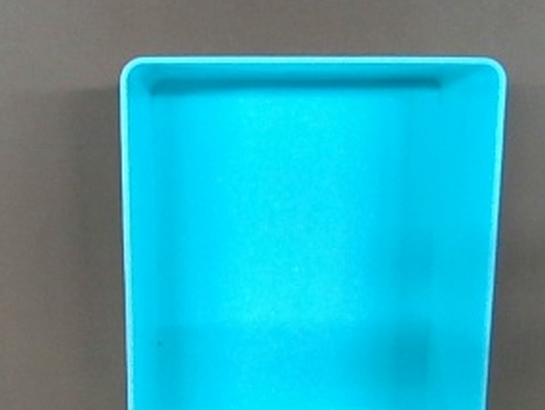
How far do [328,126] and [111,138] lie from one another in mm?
165

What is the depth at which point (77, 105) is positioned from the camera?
21.66 inches

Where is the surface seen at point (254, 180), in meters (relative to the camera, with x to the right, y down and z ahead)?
(-0.015, -0.019, 0.566)

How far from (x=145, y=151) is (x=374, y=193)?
6.99 inches

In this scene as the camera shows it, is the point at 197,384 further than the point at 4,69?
Yes

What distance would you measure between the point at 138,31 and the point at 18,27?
90mm

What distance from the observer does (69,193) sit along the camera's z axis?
0.56 m

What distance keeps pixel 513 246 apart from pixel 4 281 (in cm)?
39.9

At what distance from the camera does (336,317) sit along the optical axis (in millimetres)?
585

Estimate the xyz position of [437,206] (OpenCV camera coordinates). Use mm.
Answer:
(123, 2, 565)

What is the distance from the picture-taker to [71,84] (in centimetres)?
54.8

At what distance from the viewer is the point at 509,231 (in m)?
0.59

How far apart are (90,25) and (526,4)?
325 millimetres

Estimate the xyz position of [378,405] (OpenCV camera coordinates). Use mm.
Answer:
(84, 161, 597)

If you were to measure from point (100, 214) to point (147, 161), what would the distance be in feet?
0.21

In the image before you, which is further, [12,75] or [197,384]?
[197,384]

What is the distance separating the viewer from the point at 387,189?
22.62 inches

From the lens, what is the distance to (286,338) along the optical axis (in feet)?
1.92

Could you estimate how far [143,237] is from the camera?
52.0 cm

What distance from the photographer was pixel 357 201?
0.57 metres
